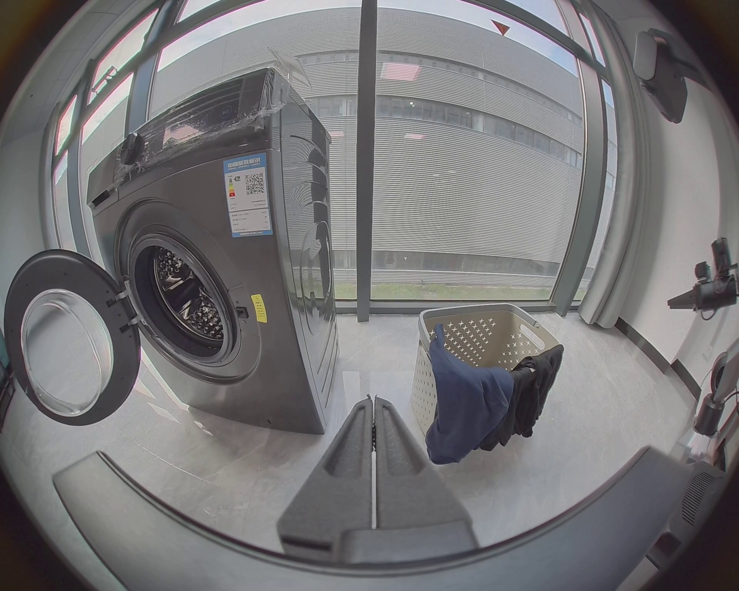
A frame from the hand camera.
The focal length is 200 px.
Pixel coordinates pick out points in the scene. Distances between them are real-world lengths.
[request] Compute the norm of the vector from pixel (285, 347) to pixel (456, 374).
[reply] 317 mm.
[request] Between pixel (268, 157) and pixel (455, 253), which is nearer the lens?
[reply] Pixel (268, 157).
[request] How far is pixel (208, 257) away from pixel (299, 348)?
[reply] 226 mm.
[request] Tell me how far into the scene pixel (456, 374) sits, measured from the camera.
[reply] 330 mm.
[request] How far does pixel (208, 257) lie from the point of view of this shot?
[reply] 275 mm.
[request] What distance is pixel (285, 347) from the camera at?
[reply] 348 mm.
[request] Estimate, in the real 3D scene, the distance from pixel (455, 253) to pixel (309, 122).
[reply] 1004 mm.
